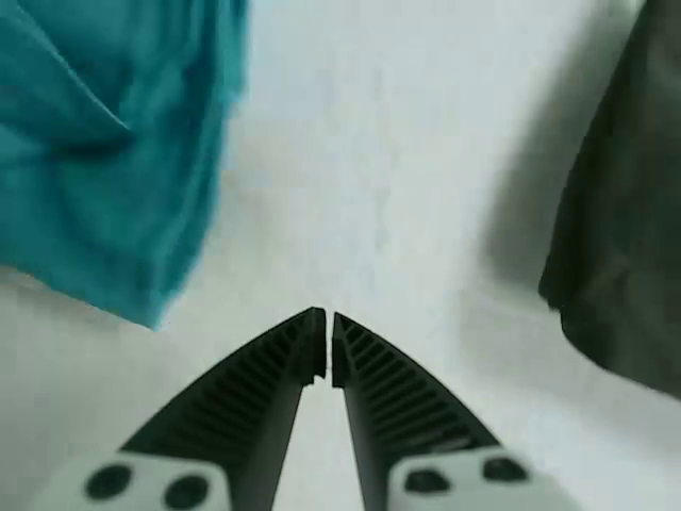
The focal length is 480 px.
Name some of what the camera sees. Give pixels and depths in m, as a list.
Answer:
- dark green shirt (623, 245): 0.163 m
- teal shirt (108, 149): 0.179 m

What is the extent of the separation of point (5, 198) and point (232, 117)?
8.6 centimetres

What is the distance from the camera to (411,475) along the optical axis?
7.4cm

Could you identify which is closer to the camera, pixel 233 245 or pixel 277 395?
pixel 277 395

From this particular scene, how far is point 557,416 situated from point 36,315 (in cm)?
21.3

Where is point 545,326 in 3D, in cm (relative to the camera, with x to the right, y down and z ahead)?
(8.2, 3.0, 20.4)

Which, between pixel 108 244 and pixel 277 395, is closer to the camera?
pixel 277 395

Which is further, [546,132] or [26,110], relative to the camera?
[546,132]

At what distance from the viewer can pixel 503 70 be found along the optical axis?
0.658 feet

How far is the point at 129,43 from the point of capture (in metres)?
0.18

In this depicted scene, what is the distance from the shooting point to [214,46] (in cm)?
18.0

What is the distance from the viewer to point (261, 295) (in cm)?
19.1

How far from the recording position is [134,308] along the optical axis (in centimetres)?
17.9

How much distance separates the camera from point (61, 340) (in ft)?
0.60

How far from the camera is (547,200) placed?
20.4 cm

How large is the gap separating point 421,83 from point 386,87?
0.58 inches

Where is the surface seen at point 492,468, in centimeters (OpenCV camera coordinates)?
(2.2, 3.3, 7.5)

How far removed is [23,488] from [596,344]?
0.710ft
